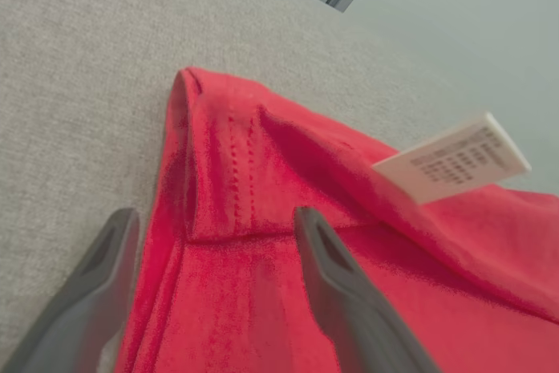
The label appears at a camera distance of 10.4 centimetres.
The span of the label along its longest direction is 3.4 centimetres.
